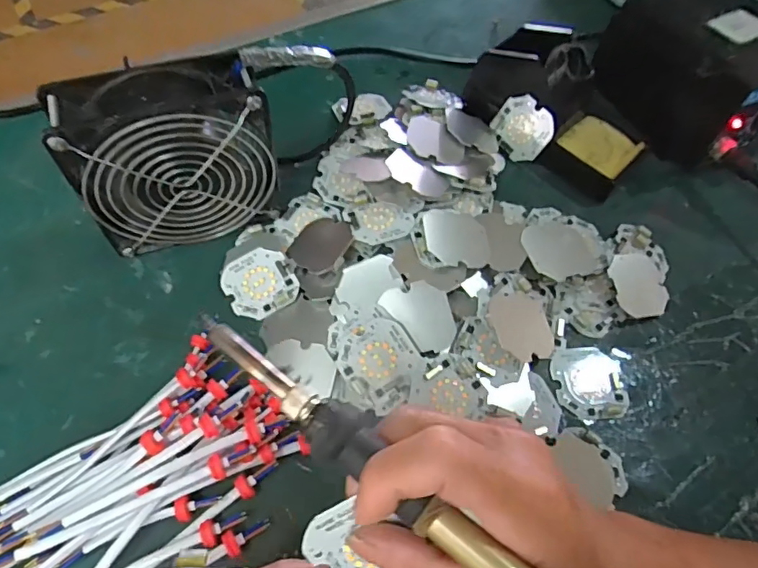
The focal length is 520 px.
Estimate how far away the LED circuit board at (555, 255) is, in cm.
37.2
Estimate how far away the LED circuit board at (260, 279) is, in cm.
35.7
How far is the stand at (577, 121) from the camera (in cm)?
42.2
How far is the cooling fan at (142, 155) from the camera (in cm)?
33.4
